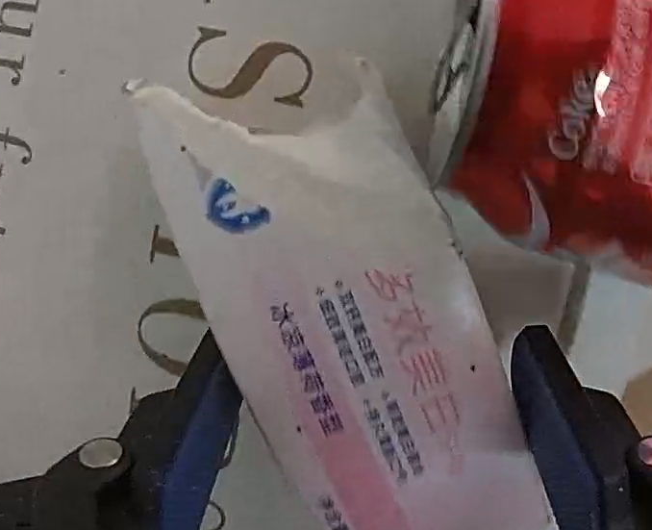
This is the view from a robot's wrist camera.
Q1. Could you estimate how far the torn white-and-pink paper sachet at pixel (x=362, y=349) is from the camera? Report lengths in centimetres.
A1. 11.2

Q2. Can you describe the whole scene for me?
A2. A white and pink packet with printed Asian characters and a blue logo sits between two dark gripper fingers. A red can lies at the upper right, and the pale surface behind them has large brown letters printed on it.

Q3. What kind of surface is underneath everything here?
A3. A pale surface printed with large letters

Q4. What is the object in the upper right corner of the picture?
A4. It is a red drink can with a silver-coloured end.

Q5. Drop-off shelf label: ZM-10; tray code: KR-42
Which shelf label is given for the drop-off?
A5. ZM-10

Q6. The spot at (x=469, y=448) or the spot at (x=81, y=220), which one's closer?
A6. spot at (x=469, y=448)

